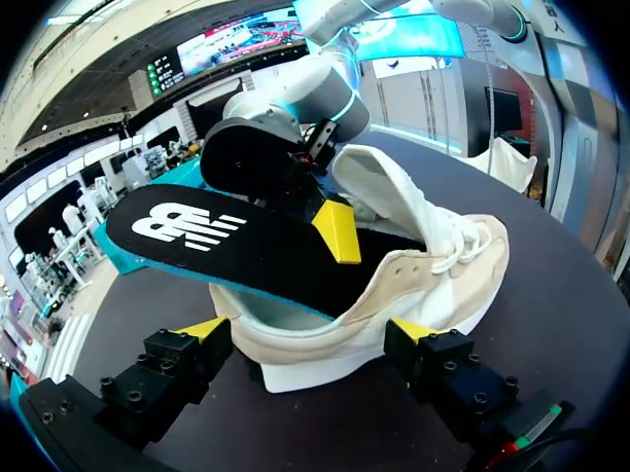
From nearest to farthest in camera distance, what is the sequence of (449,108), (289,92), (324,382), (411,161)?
(324,382)
(289,92)
(411,161)
(449,108)

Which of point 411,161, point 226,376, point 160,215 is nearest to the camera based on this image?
point 160,215

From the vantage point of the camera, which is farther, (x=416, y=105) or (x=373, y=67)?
(x=373, y=67)

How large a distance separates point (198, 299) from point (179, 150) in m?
6.89

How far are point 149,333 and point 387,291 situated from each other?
328 millimetres

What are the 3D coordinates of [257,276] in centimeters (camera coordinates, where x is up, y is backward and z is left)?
(-1.8, -9.6, 2.6)

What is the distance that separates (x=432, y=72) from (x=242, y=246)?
3872 millimetres

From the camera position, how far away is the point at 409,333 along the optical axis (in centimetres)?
8.3

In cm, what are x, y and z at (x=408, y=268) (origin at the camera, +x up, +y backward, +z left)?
(-1.8, -11.3, -5.2)

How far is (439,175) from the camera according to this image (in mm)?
415

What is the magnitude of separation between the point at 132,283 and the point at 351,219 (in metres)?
0.49

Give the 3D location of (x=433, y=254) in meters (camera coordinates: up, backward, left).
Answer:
(-0.011, -0.118, -0.072)

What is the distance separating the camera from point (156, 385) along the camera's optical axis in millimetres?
40

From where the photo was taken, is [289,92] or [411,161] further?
[411,161]

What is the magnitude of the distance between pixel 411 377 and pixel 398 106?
487.8cm

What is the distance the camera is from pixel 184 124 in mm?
5532

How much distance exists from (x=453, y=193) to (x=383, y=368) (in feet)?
1.11

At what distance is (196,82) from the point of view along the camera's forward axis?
16.156 feet

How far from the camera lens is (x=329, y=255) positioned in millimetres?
131

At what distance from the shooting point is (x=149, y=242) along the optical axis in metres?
0.07

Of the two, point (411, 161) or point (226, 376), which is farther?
point (411, 161)

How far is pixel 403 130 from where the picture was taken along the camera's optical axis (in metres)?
3.97

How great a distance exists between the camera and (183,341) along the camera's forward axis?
0.06 meters
